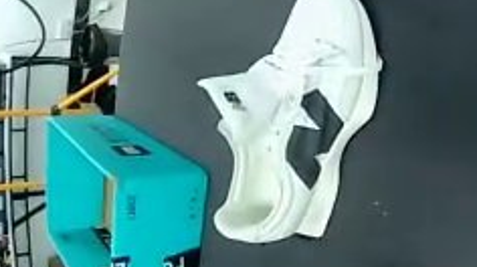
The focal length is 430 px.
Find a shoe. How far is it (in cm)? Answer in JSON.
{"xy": [294, 112], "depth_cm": 40.3}
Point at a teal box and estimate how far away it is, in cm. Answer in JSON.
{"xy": [126, 197], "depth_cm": 57.2}
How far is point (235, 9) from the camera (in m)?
0.586
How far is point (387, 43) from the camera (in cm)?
40.2
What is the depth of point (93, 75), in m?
2.923
